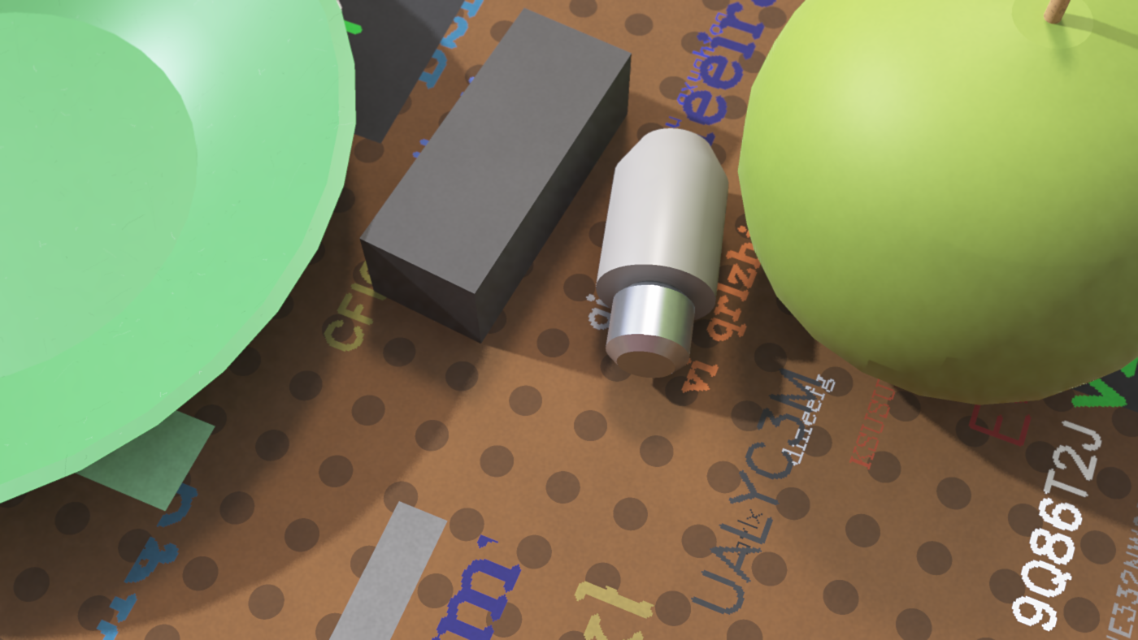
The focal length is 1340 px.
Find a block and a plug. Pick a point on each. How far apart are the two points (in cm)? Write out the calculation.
Block: at (498, 175), depth: about 24.1 cm
Plug: at (662, 249), depth: about 23.1 cm
Difference in the image plane: about 3.2 cm
Depth difference = 24.1 - 23.1 = 1.0 cm
Straight-line distance = sqrt(difference in the image plane^2 + depth difference^2) = sqrt(3.2^2 + 1.0^2) = 3.4 cm
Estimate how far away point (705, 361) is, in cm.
24.5
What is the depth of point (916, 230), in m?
0.189
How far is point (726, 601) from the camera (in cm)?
22.4
